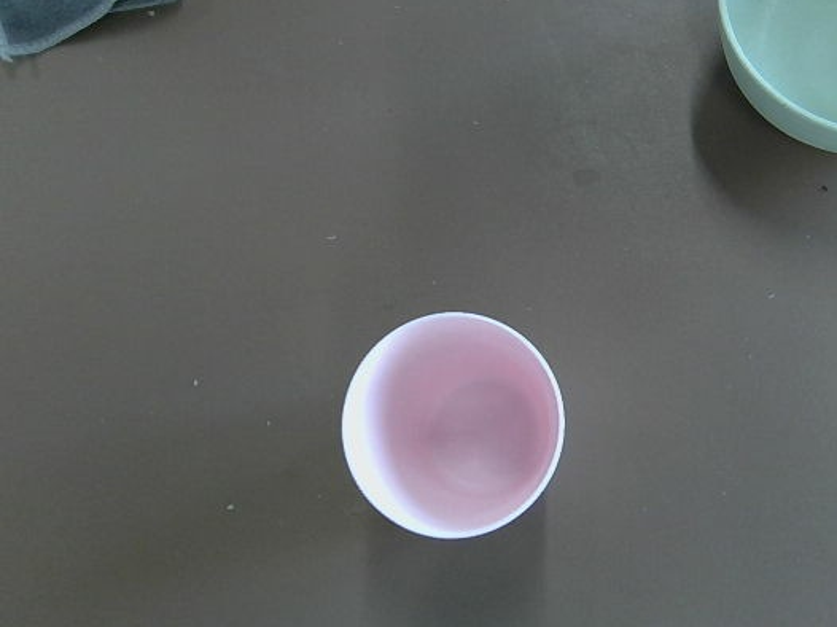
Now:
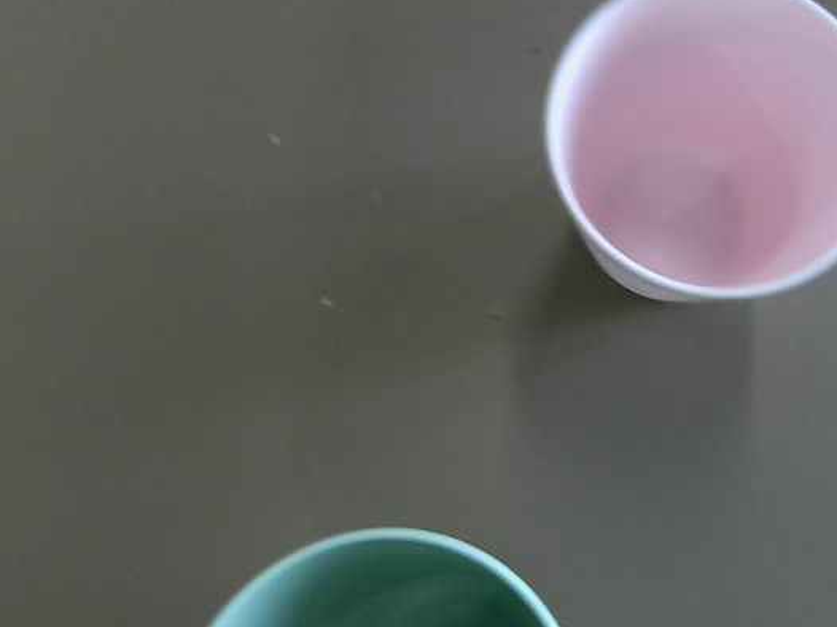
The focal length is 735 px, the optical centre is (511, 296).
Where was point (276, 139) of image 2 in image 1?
[196, 381]
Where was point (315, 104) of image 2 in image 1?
[226, 353]
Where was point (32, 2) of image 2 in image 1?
[21, 279]
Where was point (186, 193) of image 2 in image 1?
[130, 424]
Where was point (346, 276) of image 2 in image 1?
[246, 486]
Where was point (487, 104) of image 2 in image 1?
[351, 349]
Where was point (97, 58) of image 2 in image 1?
[68, 321]
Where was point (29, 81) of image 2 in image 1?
[17, 341]
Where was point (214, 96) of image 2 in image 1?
[152, 349]
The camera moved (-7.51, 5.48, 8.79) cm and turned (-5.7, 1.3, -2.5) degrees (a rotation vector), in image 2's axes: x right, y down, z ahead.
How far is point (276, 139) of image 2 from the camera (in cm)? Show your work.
Same point in image 1: (196, 381)
Lens distortion: small
Without the rotation = (196, 381) rotated by (5.7, -1.3, 2.5) degrees = (176, 294)
Shift in y = 294 − 139 = 155 px
Pixels from centre = 294 − 296 = -2 px
Depth = (focal length × move down − pixels from centre × move ahead) / shift = (735 × 5.48 − (-2) × 8.79) / 155 = (4027.8 − (-17.58)) / 155 = 4045.38 / 155 = 26.1 cm
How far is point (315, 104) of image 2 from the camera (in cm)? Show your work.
Same point in image 1: (226, 353)
Lens distortion: small
Without the rotation = (226, 353) rotated by (5.7, -1.3, 2.5) degrees = (207, 267)
Shift in y = 267 − 104 = 163 px
Pixels from centre = 267 − 296 = -29 px
Depth = (focal length × move down − pixels from centre × move ahead) / shift = (735 × 5.48 − (-29) × 8.79) / 163 = (4027.8 − (-254.91)) / 163 = 4282.71 / 163 = 26.3 cm
